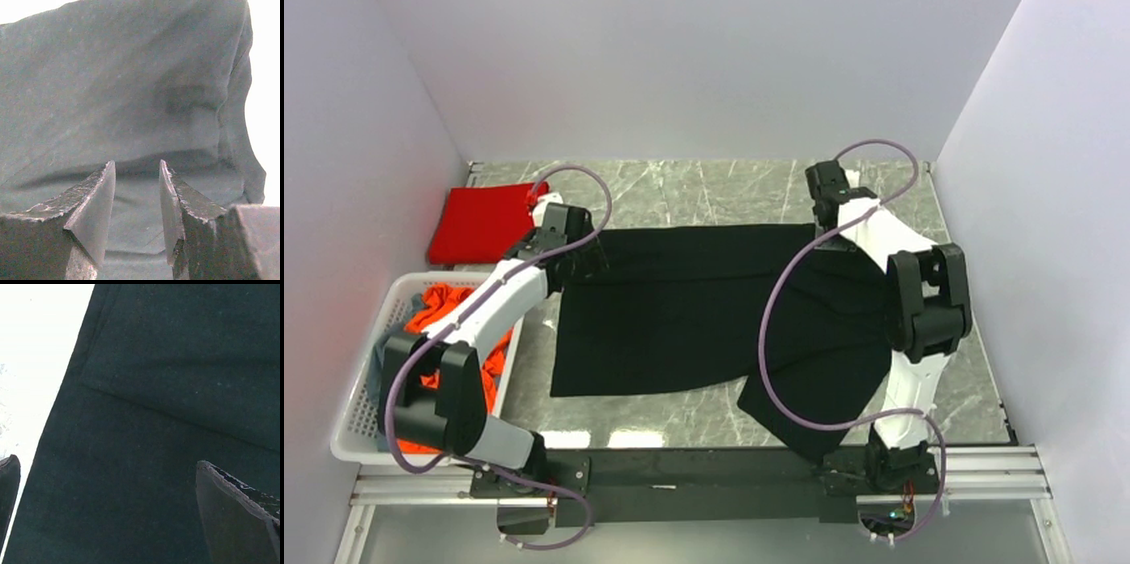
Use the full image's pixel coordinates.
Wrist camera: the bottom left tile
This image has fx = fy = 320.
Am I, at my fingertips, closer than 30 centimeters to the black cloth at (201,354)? yep
